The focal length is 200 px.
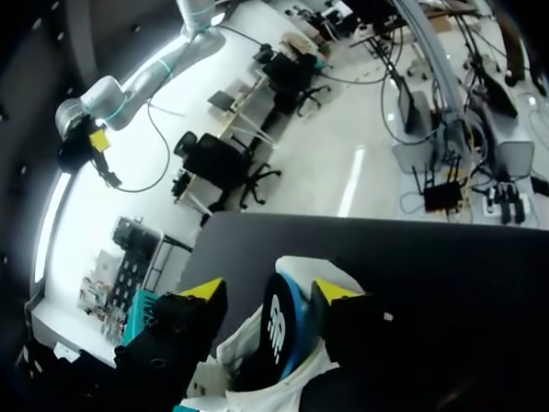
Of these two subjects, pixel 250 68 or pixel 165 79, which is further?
pixel 250 68

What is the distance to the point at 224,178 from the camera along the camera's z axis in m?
1.938

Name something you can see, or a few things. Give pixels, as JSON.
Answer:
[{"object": "shoe", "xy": [269, 396]}, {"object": "insole", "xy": [279, 326]}]

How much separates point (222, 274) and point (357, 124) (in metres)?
1.715

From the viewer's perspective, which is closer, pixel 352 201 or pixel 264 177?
pixel 352 201

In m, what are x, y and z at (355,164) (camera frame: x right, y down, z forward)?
(0.618, -0.319, 1.370)

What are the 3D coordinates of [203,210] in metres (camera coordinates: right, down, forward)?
(-0.956, 0.055, 2.507)

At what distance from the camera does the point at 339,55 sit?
2.950m

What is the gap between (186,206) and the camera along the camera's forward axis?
8.896ft

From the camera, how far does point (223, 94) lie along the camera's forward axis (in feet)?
9.149

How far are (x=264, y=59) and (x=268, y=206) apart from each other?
2454 mm

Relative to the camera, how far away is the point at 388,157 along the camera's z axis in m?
1.141

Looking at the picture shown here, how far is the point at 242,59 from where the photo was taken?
10.220 feet

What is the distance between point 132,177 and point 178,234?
1116 mm

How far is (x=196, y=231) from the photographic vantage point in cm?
281.3

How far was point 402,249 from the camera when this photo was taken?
171 millimetres

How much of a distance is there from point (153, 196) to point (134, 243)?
2.490 feet

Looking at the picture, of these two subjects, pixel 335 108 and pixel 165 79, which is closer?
pixel 165 79
